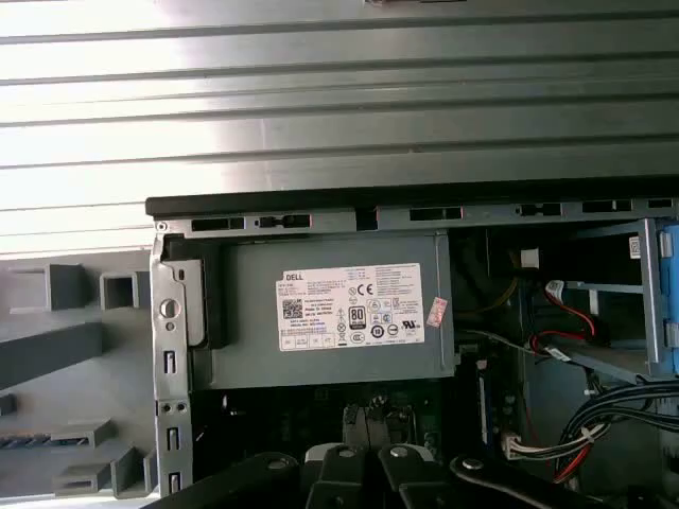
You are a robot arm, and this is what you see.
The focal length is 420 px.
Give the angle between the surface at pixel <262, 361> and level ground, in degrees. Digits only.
2

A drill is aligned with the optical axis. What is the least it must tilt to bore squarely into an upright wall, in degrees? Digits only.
86

